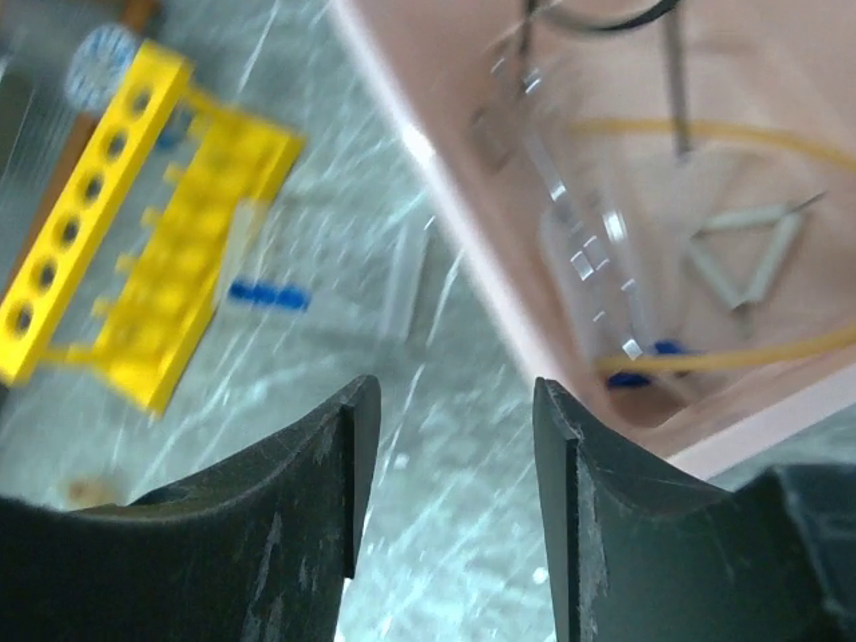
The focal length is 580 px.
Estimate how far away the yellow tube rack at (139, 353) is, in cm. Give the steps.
Physical size ≈ 21.6 cm
Edge pixels: (77, 365), (216, 101)
Apparent size = √((216 − 77)² + (365 − 101)²) = 298 px
Depth = focal length × physical size ÷ apparent size = 580 × 21.6 ÷ 298 = 42.0 cm
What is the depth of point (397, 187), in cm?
41.5
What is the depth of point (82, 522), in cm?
4.2
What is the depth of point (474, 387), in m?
0.378
